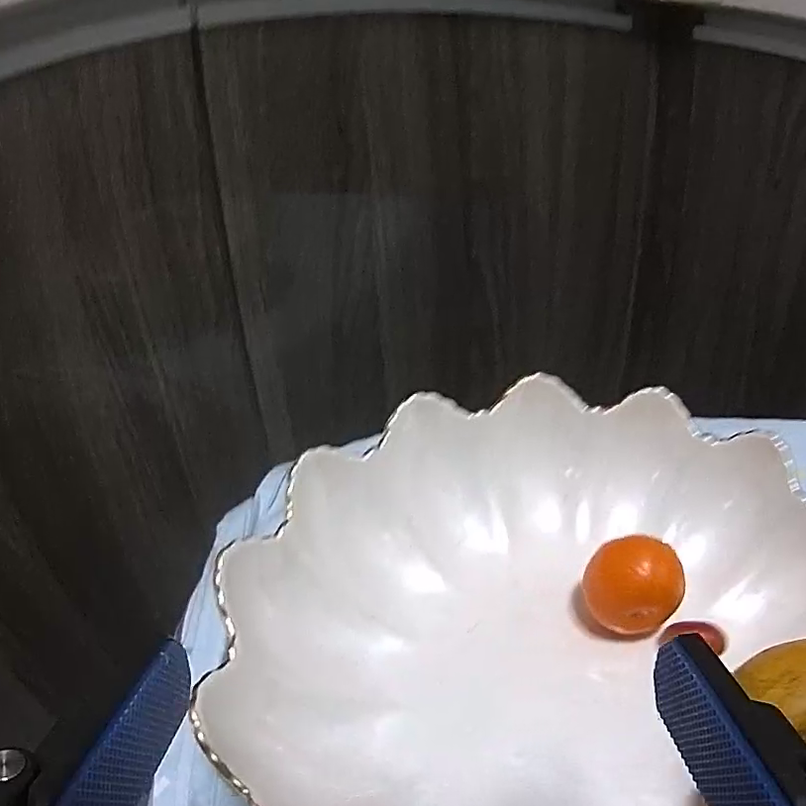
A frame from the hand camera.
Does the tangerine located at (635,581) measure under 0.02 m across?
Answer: No
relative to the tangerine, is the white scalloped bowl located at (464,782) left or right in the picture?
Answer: Left
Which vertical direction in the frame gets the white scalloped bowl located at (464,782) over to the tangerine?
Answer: Up
